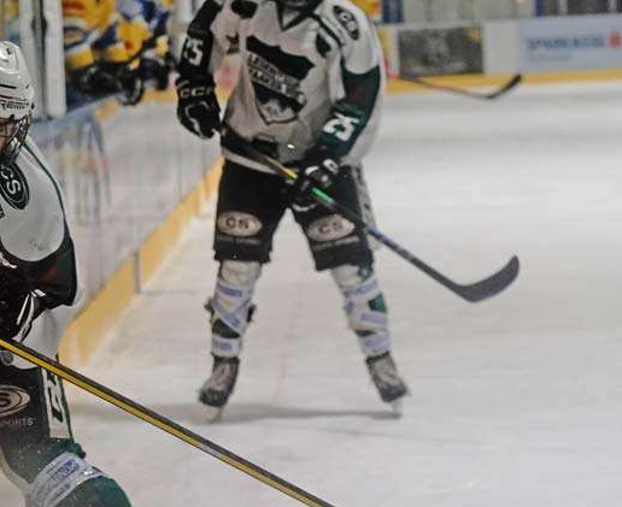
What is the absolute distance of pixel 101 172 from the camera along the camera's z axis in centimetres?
1317

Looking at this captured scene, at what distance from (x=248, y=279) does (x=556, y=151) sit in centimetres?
1406

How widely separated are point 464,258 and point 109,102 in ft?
7.37

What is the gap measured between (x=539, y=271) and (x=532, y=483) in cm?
628

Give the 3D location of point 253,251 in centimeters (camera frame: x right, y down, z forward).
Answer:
(-15, -1, 1013)

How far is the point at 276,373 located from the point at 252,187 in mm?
1404

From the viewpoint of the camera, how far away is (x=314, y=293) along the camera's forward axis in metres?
14.2

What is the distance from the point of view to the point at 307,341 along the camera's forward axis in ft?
40.6

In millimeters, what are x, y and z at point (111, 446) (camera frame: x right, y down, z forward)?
(-493, 477, 9574)

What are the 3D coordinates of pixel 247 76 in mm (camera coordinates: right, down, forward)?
(-163, -457, 10004)

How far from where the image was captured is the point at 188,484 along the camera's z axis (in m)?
8.69

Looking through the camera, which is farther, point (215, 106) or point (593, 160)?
point (593, 160)

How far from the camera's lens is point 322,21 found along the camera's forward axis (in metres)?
9.76

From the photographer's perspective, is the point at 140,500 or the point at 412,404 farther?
the point at 412,404

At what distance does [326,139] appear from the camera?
382 inches

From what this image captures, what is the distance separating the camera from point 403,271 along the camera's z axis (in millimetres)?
14993

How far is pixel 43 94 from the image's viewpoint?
11.2m

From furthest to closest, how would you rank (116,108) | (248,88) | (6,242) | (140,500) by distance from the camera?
(116,108) → (248,88) → (140,500) → (6,242)

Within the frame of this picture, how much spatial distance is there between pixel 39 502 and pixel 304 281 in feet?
28.1

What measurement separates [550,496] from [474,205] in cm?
1066

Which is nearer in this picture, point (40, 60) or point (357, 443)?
point (357, 443)

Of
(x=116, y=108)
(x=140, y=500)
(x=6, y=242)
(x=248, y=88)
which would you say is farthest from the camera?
(x=116, y=108)

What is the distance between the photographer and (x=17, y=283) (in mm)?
6262
